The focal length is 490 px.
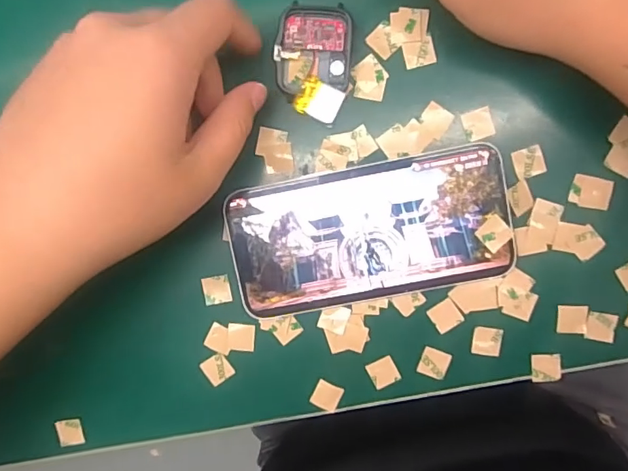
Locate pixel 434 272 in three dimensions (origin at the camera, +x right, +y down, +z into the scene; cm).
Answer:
(6.3, 1.9, 26.0)

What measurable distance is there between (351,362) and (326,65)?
16.0 cm

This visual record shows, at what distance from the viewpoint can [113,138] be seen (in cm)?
17.6

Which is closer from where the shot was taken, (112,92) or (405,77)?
(112,92)

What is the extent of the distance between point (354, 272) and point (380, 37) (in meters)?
0.122

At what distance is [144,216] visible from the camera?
191 millimetres

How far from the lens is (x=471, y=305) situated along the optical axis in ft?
0.875

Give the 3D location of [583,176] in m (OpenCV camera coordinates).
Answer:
(0.139, -0.031, 0.255)

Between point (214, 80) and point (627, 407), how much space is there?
0.462m

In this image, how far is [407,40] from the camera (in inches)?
9.95

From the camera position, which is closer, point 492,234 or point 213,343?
point 492,234

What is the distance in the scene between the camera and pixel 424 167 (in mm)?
253

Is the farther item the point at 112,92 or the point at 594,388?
the point at 594,388

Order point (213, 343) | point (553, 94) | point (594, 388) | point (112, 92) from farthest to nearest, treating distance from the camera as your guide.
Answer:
point (594, 388)
point (213, 343)
point (553, 94)
point (112, 92)

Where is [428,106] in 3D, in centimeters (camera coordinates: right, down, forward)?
(5.9, -6.7, 25.6)

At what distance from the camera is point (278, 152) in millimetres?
265

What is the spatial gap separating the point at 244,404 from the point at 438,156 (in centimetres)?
17.6

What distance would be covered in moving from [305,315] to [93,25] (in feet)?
0.563

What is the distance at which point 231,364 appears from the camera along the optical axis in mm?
282

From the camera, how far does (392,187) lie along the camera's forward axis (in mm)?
255

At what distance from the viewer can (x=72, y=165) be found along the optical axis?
17.4 centimetres

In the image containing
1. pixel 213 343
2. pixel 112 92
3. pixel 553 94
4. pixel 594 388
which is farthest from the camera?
pixel 594 388

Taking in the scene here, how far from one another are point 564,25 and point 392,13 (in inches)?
3.41
